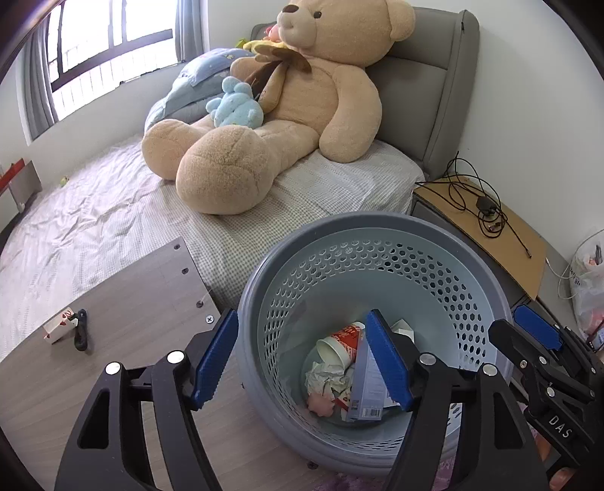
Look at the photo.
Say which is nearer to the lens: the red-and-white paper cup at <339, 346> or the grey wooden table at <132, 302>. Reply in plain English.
That's the grey wooden table.
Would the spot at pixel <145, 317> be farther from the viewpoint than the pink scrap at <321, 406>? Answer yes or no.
No.
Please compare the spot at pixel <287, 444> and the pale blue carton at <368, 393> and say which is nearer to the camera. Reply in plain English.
It looks like the spot at pixel <287, 444> is nearer.
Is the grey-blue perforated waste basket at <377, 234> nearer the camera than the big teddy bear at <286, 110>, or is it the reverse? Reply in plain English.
The grey-blue perforated waste basket sits closer.
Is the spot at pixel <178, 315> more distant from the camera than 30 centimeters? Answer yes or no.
No.
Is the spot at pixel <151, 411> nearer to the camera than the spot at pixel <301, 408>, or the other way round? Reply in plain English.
The spot at pixel <151, 411> is the nearer one.
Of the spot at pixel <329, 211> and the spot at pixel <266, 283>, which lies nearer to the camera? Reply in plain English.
It looks like the spot at pixel <266, 283> is nearer.
